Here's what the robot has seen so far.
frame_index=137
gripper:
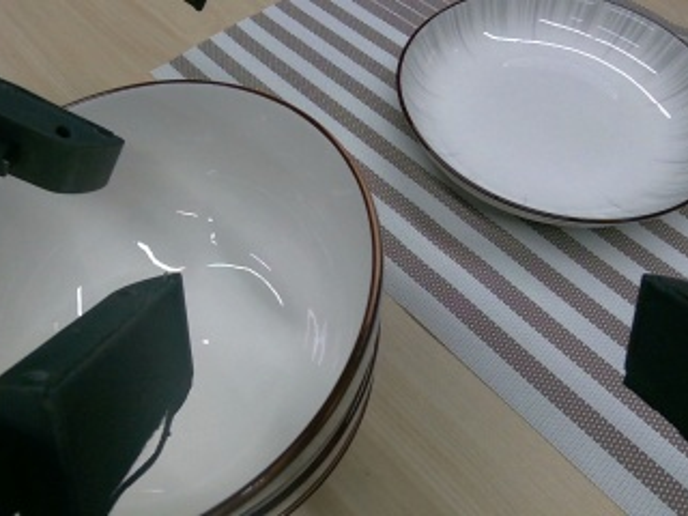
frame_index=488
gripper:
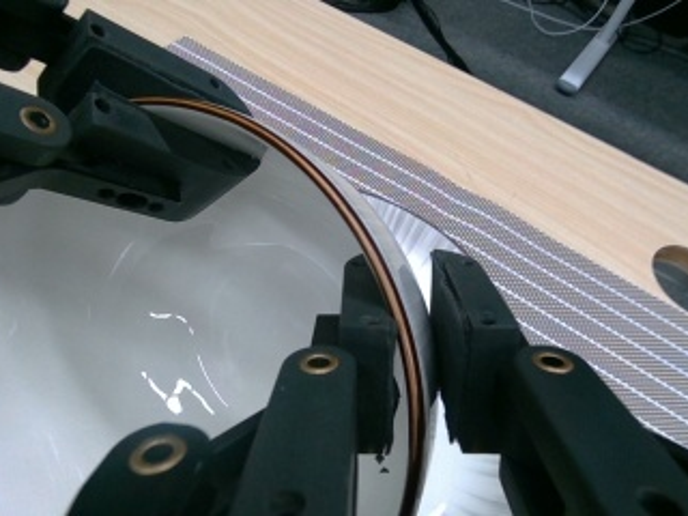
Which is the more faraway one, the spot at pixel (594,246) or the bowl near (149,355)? spot at pixel (594,246)
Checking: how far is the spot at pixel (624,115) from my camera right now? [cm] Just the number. 143.0
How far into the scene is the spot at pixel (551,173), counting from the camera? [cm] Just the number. 29.7
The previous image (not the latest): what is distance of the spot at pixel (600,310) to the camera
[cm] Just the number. 22.3
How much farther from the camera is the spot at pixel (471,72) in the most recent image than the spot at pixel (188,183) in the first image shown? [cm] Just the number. 127.9
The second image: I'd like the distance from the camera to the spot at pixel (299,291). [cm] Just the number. 13.2
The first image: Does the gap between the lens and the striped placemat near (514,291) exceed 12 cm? Yep
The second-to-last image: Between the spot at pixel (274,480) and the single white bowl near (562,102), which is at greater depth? single white bowl near (562,102)
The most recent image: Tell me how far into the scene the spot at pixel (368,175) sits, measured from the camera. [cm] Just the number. 27.4
